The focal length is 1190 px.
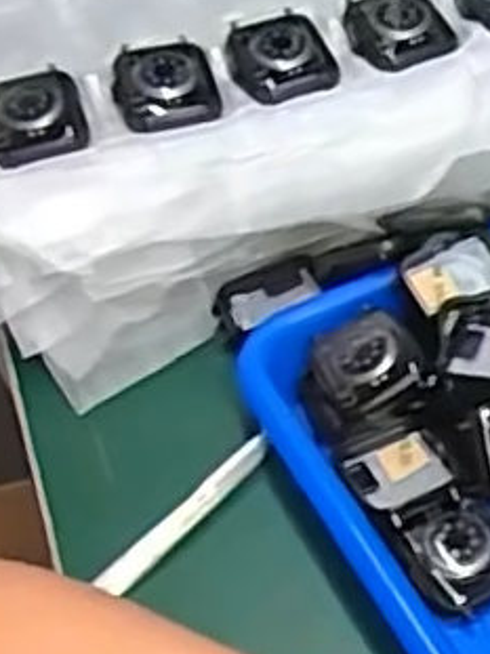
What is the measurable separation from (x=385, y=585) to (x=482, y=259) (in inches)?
5.40

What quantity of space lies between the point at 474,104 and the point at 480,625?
0.20 m

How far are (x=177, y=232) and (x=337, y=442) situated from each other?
9.7cm

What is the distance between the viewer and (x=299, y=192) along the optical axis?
0.44 meters

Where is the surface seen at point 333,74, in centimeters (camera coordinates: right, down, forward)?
(3.5, -9.9, 46.8)

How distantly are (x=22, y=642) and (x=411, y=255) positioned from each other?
209 mm

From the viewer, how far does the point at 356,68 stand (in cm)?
46.6

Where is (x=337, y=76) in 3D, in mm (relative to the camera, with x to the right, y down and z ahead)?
(36, -97, 465)

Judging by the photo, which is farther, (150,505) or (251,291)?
(251,291)

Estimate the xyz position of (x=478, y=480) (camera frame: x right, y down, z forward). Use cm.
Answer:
(8.1, 5.3, 40.5)

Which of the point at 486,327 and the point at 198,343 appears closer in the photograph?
the point at 486,327

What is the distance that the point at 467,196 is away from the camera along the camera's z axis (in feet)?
1.52

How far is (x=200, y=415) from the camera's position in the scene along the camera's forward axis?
462 mm

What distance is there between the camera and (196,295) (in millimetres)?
477

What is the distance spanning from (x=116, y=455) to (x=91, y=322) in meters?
0.05

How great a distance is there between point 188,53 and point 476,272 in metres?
0.14

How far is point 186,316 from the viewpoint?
47.2cm

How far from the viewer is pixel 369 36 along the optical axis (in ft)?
1.55

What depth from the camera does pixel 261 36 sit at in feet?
1.56

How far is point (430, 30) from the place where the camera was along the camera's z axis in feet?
1.56
